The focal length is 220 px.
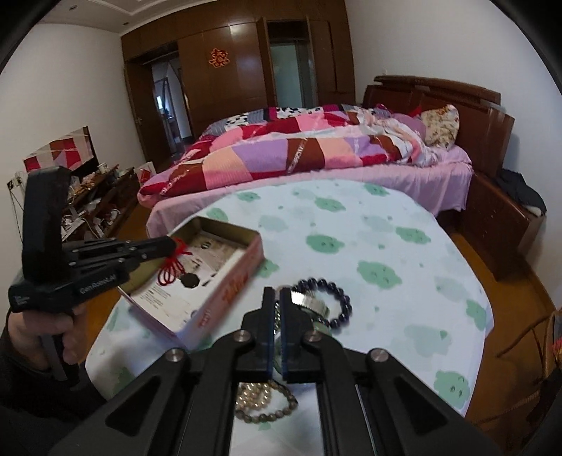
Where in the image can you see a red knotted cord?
(172, 267)

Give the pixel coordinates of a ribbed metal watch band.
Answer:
[309,302]

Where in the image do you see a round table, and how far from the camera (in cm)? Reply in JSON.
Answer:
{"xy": [404, 253], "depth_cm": 30.2}

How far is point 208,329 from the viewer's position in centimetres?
24.4

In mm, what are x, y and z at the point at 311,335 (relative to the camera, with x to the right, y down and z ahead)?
(15, 38, 79)

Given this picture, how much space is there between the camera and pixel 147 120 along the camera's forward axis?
2.745 m

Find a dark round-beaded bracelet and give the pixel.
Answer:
[334,298]

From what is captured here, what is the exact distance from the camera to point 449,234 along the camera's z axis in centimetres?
111.1

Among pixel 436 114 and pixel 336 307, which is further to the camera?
pixel 436 114

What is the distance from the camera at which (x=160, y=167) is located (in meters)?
3.197

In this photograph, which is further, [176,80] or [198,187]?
[176,80]

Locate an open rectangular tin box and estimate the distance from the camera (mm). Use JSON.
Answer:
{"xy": [225, 277], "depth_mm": 260}

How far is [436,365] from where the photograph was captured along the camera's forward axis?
15.7 centimetres

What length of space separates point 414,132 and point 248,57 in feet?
8.619

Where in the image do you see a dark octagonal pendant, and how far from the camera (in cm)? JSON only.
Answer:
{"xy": [190, 281], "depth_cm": 31.5}

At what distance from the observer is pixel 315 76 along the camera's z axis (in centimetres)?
245.5

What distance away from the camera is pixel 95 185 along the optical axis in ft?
4.330

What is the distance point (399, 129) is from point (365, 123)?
29.5cm

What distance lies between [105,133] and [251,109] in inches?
83.44

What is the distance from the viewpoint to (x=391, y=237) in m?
0.335

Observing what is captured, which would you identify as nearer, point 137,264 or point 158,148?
point 137,264

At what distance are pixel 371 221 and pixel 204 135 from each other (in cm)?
165.7

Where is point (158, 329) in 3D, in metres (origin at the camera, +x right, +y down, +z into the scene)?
(-0.152, 0.119, 0.236)
